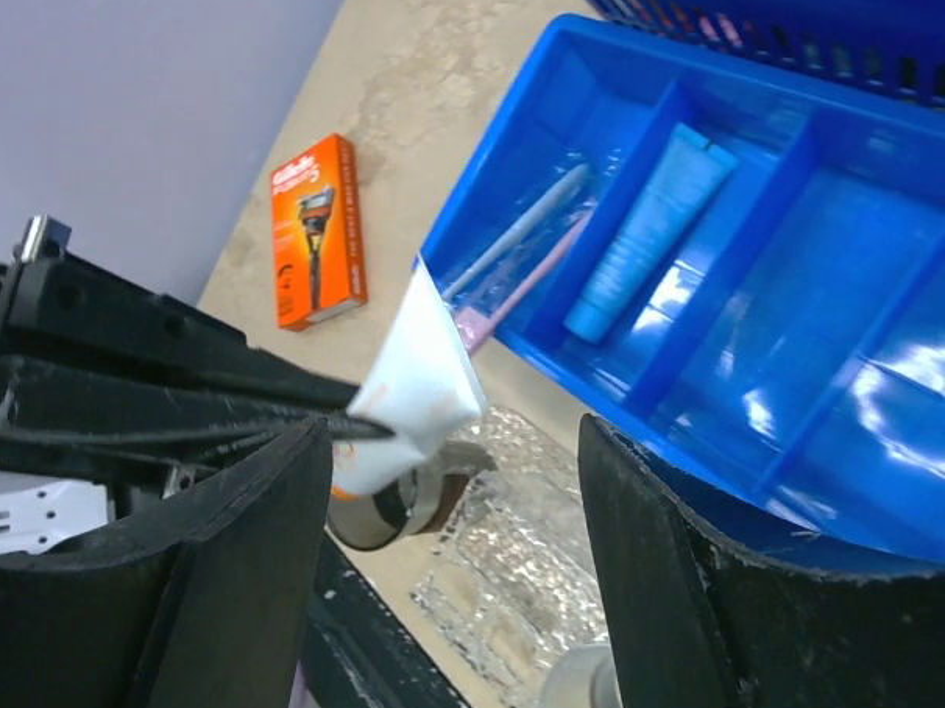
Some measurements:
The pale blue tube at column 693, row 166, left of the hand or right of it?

right

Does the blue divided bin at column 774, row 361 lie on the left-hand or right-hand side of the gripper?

right

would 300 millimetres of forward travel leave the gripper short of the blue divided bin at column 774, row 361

no

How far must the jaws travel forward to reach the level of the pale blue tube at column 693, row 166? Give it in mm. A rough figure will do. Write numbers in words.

two hundred sixty millimetres

